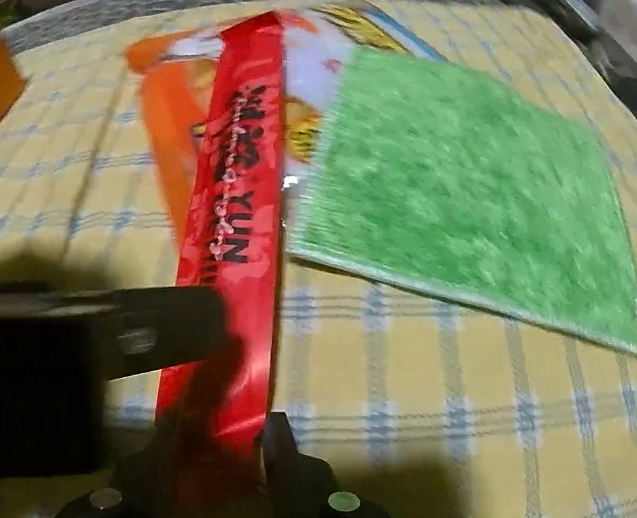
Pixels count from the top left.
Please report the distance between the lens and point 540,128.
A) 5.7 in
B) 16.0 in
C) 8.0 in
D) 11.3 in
C)
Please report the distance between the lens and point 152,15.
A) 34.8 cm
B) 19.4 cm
A)
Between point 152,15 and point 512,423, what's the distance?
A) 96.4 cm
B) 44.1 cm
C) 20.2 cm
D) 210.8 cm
B)
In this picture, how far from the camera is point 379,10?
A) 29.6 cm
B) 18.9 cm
A)
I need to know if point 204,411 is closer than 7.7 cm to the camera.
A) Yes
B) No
B)
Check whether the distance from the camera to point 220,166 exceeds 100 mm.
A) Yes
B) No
A)
